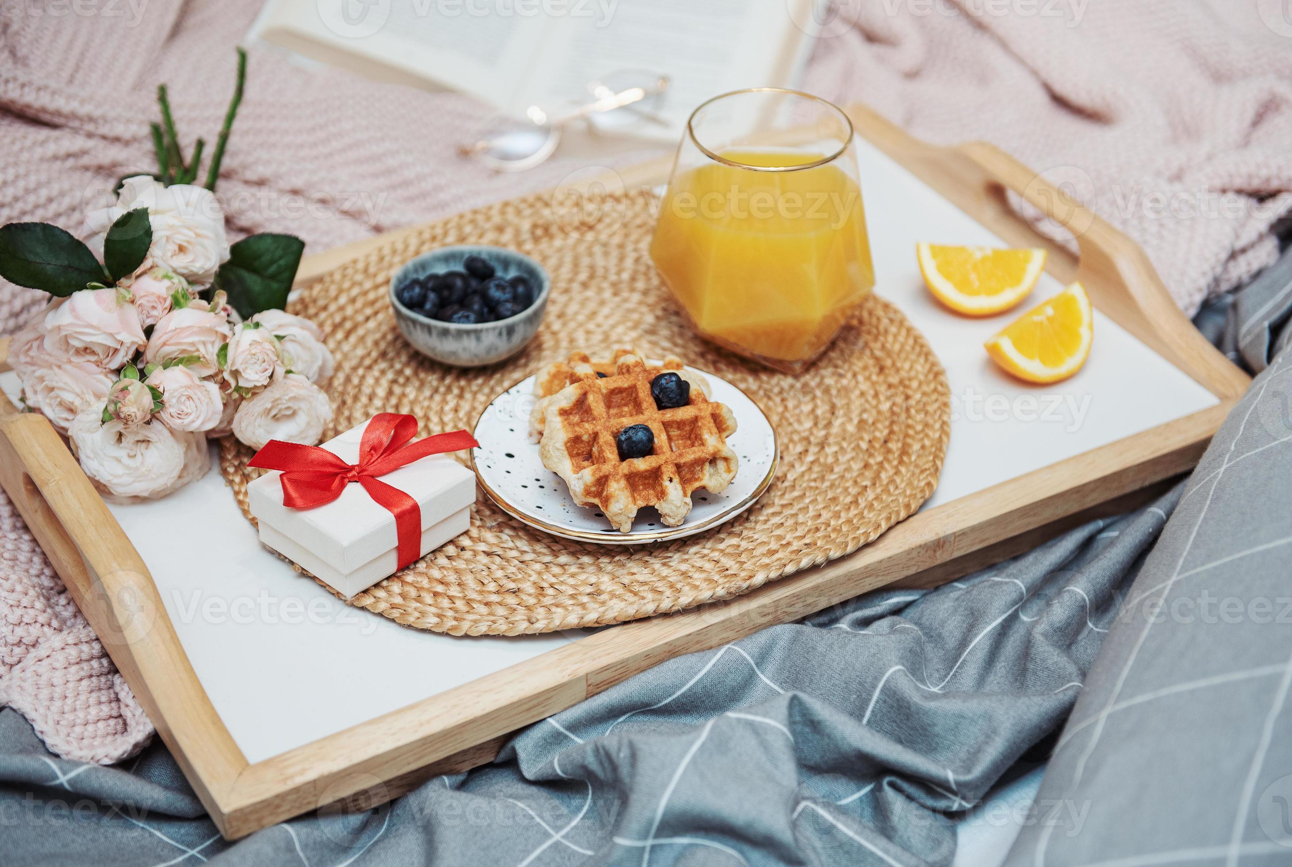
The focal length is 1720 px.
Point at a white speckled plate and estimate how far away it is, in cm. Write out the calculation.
Location: (578, 522)
Edge pixels: (477, 473), (774, 473)
Size in pixels = 774 - 477 = 297 px
True size ~ 13.6 cm
Depth = focal length * true size / size in pixels = 1720 * 13.6 / 297 = 78.8 cm
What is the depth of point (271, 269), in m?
0.819
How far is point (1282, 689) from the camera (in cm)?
64.4
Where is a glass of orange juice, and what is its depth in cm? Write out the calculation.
Location: (766, 225)
Edge pixels: (758, 88), (771, 365)
Size in pixels = sqrt((771 - 758)**2 + (365 - 88)**2) = 277 px
True size ~ 13.7 cm
Depth = focal length * true size / size in pixels = 1720 * 13.7 / 277 = 85.1 cm
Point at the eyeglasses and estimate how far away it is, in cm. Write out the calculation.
Location: (548, 129)
Edge pixels: (463, 155), (667, 86)
Size in pixels = sqrt((667 - 463)**2 + (155 - 86)**2) = 215 px
True size ~ 14.4 cm
Depth = focal length * true size / size in pixels = 1720 * 14.4 / 215 = 115.2 cm
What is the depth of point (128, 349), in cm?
75.8
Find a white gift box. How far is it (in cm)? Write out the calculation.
Location: (363, 519)
Edge pixels: (260, 538), (474, 496)
Size in pixels = sqrt((474 - 260)**2 + (538 - 496)**2) = 218 px
True size ~ 9.4 cm
Depth = focal length * true size / size in pixels = 1720 * 9.4 / 218 = 74.2 cm
